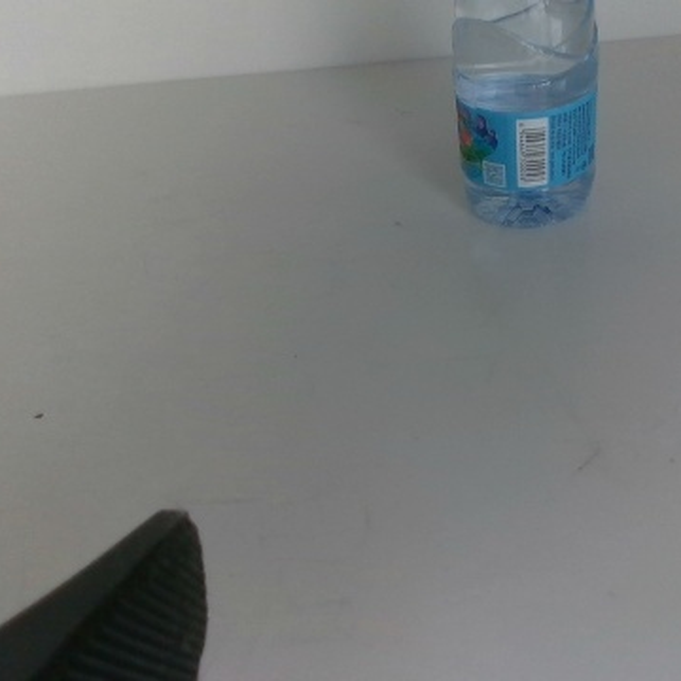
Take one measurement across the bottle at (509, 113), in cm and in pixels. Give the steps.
Actual size ~ 6.0 cm
Edge pixels: (458, 113), (594, 113)
Apparent size = 594 - 458 = 136 px
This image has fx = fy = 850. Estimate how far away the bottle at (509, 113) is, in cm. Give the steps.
Distance from the camera = focal length * actual size / apparent size = 850 * 6.0 / 136 = 37.5 cm
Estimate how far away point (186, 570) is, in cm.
10.8
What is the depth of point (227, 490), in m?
0.306
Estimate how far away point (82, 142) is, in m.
0.550
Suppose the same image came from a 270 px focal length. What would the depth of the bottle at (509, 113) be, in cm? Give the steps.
Distance from the camera = focal length * actual size / apparent size = 270 * 6.0 / 136 = 11.9 cm
